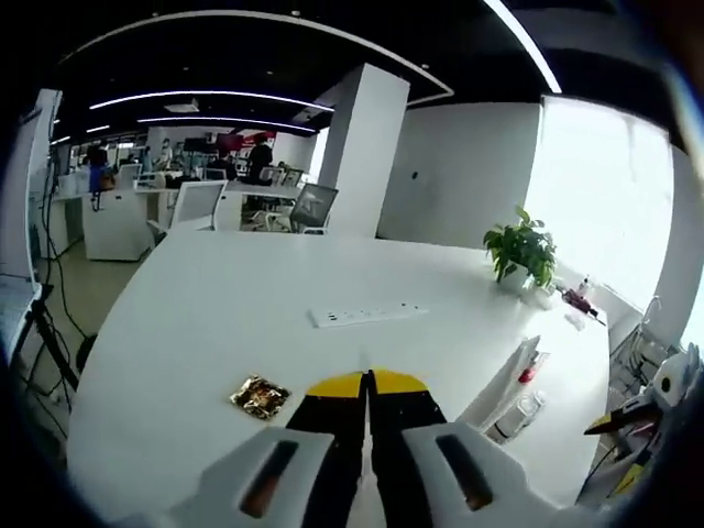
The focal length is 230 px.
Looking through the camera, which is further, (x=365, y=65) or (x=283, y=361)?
(x=365, y=65)

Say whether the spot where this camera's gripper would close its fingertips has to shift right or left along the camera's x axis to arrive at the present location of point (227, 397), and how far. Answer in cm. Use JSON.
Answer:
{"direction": "left", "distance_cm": 16.6}

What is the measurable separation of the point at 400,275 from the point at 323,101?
5.045m

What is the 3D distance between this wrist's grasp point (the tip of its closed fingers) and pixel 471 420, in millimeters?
199

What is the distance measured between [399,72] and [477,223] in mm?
2311

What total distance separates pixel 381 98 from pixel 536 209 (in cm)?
224.5

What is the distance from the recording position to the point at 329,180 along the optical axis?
2785 mm

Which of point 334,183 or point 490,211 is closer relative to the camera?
point 490,211

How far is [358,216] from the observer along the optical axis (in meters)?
2.930

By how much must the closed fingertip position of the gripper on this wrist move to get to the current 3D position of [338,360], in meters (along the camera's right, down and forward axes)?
(-0.027, 0.105, 0.230)

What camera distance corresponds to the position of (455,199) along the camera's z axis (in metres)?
2.719

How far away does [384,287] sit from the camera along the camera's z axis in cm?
64.8

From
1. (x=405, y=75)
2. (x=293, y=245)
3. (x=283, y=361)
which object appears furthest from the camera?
(x=405, y=75)

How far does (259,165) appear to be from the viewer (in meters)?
3.530

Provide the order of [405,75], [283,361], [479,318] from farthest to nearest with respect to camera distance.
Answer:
[405,75], [479,318], [283,361]

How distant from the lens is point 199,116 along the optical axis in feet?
12.189

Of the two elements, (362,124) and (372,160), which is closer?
(362,124)

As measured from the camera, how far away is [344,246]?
3.021 ft

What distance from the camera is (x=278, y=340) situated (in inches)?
14.38

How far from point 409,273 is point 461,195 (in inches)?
92.69

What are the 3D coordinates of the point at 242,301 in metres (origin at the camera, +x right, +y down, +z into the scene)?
(-0.238, 0.079, 0.440)

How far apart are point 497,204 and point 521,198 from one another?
1.041 ft

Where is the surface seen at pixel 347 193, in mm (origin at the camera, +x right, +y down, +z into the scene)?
(-113, -867, 2743)

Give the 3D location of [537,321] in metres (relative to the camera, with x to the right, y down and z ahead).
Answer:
(0.636, 0.202, 0.615)

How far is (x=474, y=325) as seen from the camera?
53.8 centimetres

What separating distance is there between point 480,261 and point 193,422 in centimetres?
142.0

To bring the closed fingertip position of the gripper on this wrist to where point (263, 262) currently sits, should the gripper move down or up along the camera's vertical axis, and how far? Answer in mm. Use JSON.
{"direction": "up", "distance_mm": 56}
